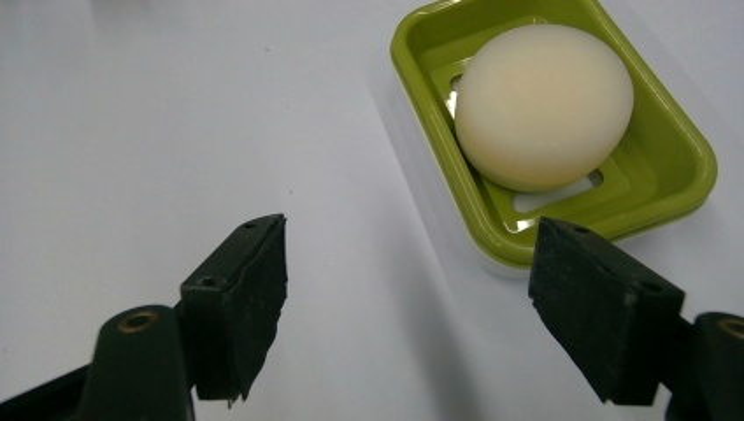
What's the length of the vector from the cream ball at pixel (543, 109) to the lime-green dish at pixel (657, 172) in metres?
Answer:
Measured point to point, the cream ball at pixel (543, 109) and the lime-green dish at pixel (657, 172) are 0.062 m apart.
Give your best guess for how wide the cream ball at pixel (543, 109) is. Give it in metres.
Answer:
In reality, the cream ball at pixel (543, 109) is 0.064 m wide.
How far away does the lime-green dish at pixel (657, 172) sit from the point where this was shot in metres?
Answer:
Relative to the camera, the lime-green dish at pixel (657, 172) sits at a depth of 0.156 m.
